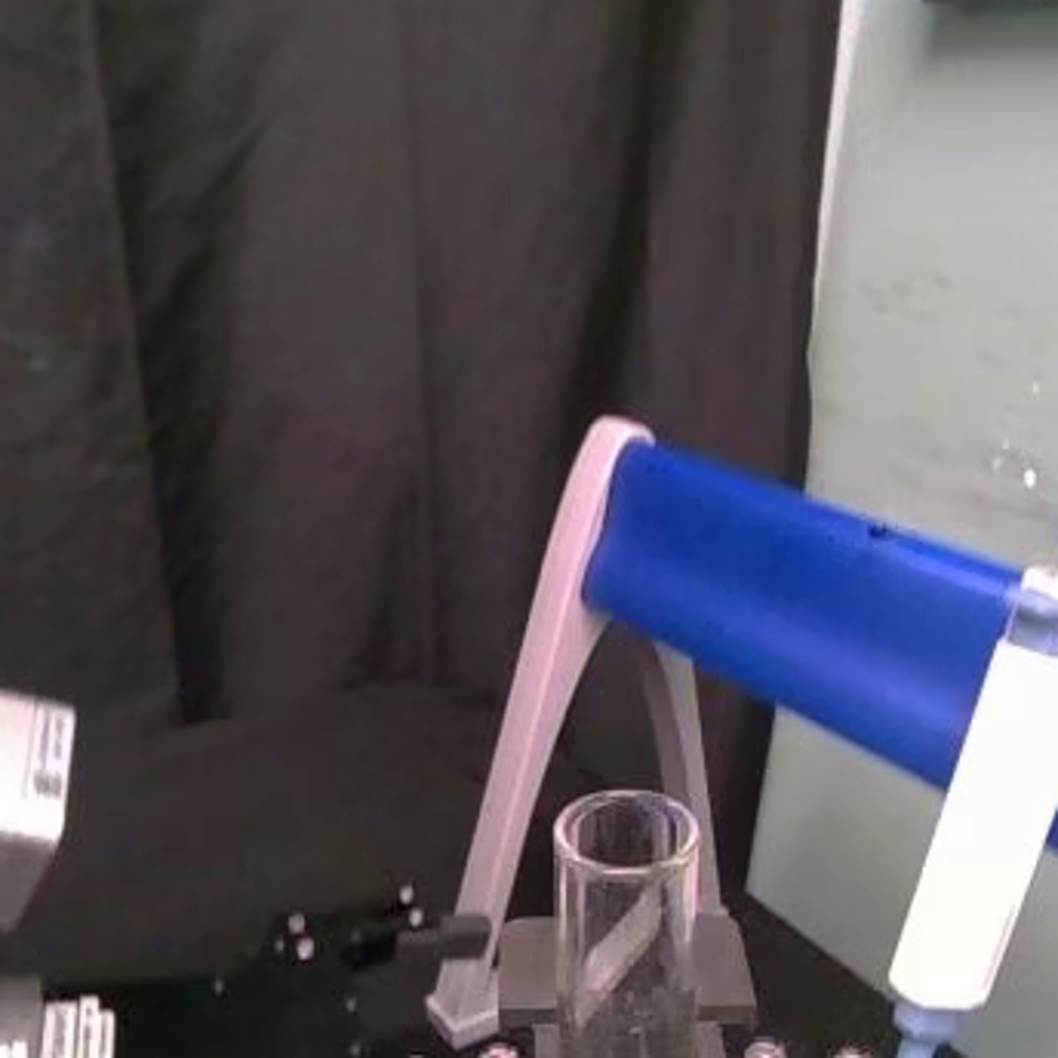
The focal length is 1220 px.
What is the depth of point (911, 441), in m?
0.88
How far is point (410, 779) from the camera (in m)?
0.77
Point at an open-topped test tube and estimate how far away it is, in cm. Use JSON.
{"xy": [625, 988], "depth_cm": 13.6}
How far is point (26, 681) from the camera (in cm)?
76.4
